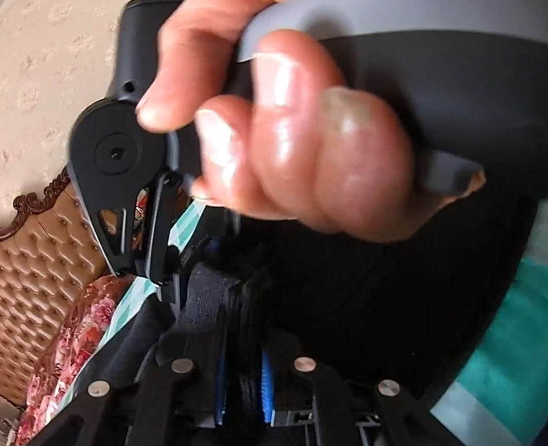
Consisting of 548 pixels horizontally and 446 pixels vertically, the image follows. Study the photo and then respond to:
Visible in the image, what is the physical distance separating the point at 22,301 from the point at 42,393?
638 mm

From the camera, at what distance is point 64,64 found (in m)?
1.046

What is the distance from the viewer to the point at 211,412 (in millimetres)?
58

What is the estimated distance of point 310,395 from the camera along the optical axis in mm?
67

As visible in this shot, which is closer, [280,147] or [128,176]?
[280,147]

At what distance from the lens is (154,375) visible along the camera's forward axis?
63 mm

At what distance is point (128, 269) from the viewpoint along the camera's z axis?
123 mm

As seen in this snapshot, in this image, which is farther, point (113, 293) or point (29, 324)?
point (29, 324)

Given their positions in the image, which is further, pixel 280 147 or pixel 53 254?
pixel 53 254

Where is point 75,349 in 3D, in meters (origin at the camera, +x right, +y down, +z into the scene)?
(-0.718, 0.453, 0.724)

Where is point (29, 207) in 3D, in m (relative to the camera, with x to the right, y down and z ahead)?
(-1.370, -0.129, 1.080)

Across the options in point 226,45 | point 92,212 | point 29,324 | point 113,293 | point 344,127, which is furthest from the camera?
point 29,324

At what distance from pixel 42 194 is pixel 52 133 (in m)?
0.359

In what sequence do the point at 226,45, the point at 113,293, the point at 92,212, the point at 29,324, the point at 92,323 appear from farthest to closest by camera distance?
the point at 29,324
the point at 113,293
the point at 92,323
the point at 92,212
the point at 226,45

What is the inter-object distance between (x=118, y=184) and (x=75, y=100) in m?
1.643

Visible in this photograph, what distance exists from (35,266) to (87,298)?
0.521m

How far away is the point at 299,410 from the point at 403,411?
3.0 cm

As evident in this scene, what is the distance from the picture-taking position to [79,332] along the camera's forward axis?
2.517 ft

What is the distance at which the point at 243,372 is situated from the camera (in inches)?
3.60

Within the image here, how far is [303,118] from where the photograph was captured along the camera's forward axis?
1.94 inches

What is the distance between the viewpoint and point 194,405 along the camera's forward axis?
0.193ft

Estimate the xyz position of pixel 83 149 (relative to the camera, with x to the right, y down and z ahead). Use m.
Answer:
(-0.068, -0.029, 0.079)

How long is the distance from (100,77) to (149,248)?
163.5 cm
